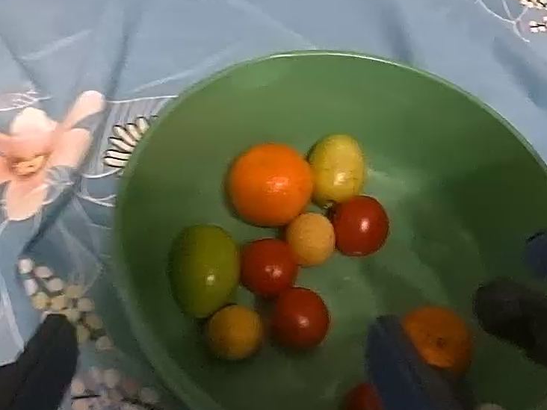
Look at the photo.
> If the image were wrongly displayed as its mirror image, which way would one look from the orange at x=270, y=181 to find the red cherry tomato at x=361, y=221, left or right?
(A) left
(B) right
(A) left
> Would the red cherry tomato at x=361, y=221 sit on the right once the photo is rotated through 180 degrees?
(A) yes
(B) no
(B) no
